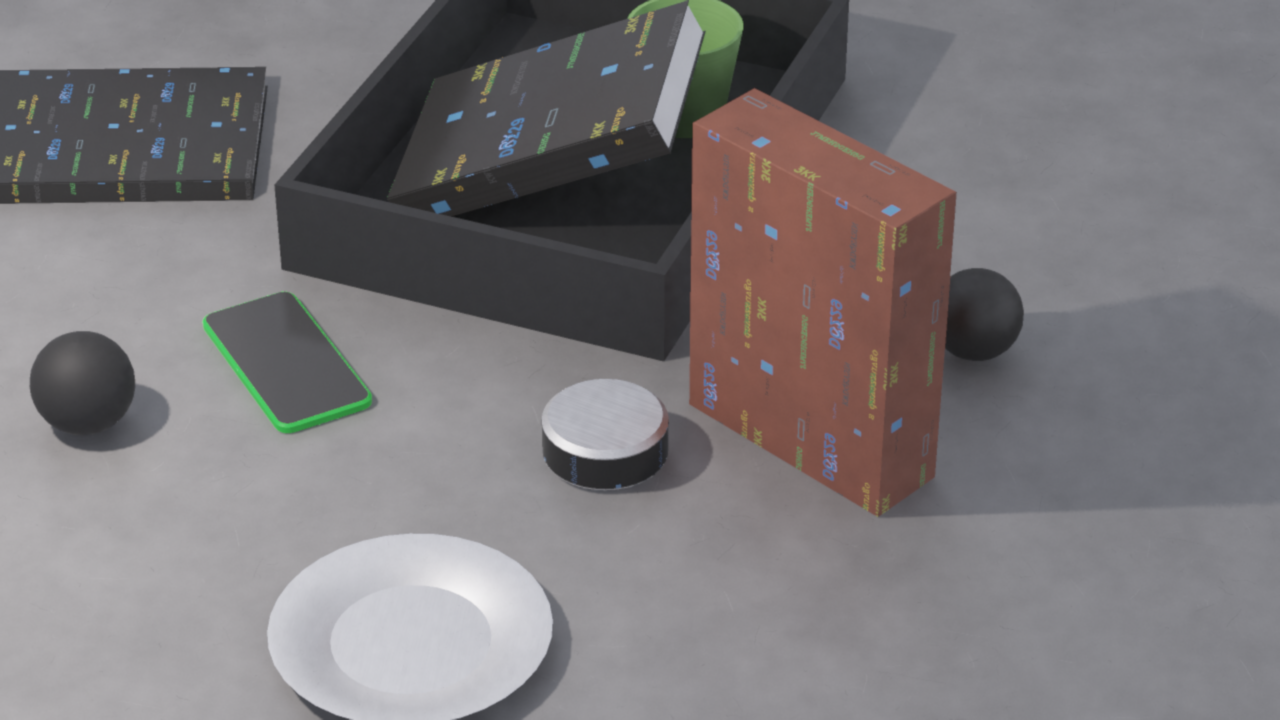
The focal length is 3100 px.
> If you measured from the camera, would the plate at (410, 628) or the spot at pixel (831, 0) be closer?
The closer one is the plate at (410, 628).
> If you measured from the camera, would the spot at pixel (220, 102) or the spot at pixel (556, 609) be closer?
The closer one is the spot at pixel (556, 609).
> does the camera sit more than 400 cm from the spot at pixel (551, 379)
Write 1 for yes and 0 for no.
0
> In this image, which is closer: the spot at pixel (942, 294) or the spot at pixel (954, 260)?
The spot at pixel (942, 294) sits closer.
> Along the viewing direction, how far away is the ball at (82, 383)? Round it.
The depth is 206 cm.
> I'd like the distance from the camera to the phone at (287, 362). Round it.
I'd say 216 cm.
> Please report the distance between the lens and the spot at pixel (683, 196). Round it.
It's 234 cm away.
> Kindly provide the distance between the spot at pixel (954, 260) and the ball at (82, 383). Round it.
About 64 cm apart.
